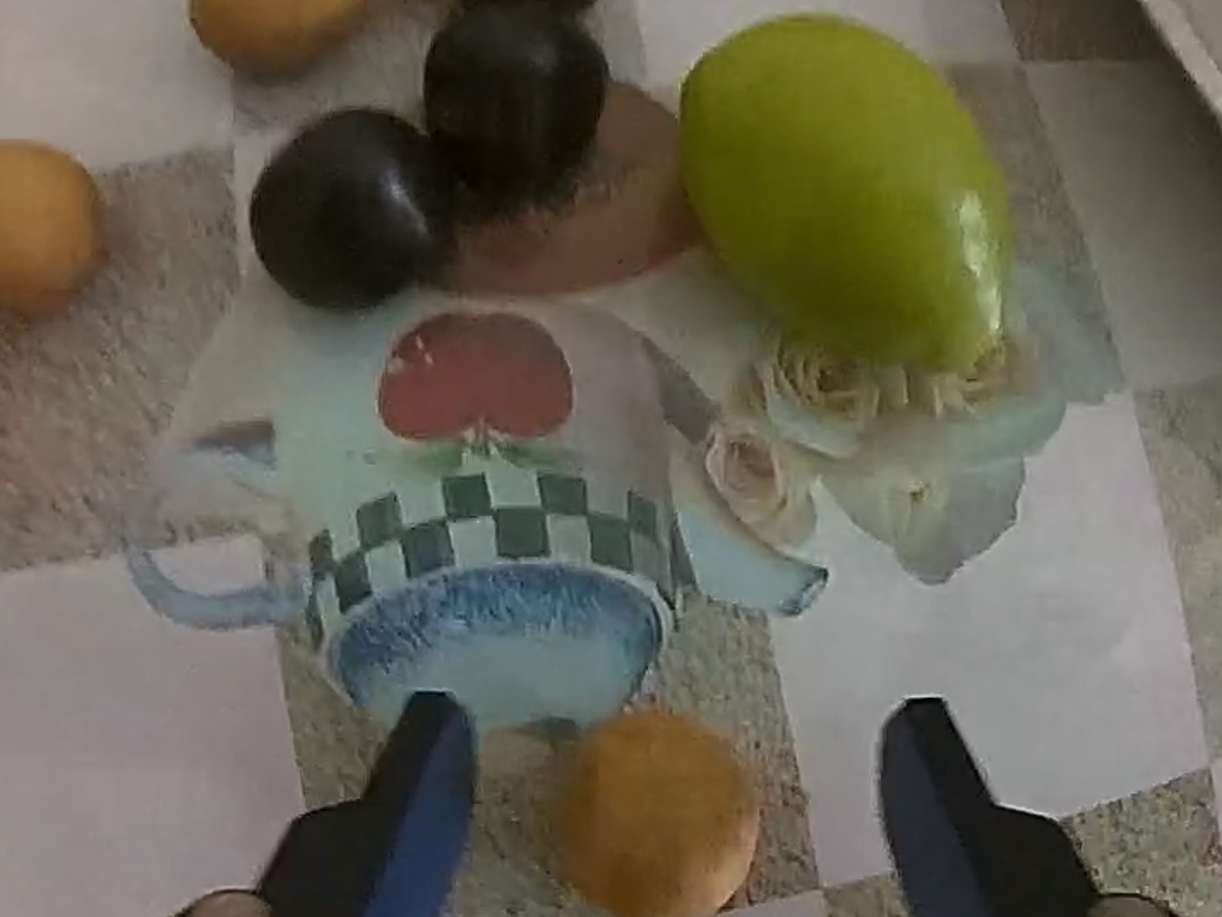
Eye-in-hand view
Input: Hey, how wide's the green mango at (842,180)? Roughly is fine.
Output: I'd say 4 cm.
